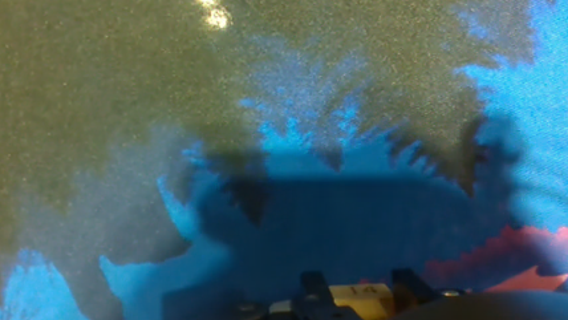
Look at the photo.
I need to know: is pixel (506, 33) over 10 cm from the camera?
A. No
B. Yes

B

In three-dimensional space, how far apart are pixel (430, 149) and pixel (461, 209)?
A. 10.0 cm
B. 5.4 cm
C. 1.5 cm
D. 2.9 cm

D

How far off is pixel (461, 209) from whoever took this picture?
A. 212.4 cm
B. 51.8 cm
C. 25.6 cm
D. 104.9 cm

C

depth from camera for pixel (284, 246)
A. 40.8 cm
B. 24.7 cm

B

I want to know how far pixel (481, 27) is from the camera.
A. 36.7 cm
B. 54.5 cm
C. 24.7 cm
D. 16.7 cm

C

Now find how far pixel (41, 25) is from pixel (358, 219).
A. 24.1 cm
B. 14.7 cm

B

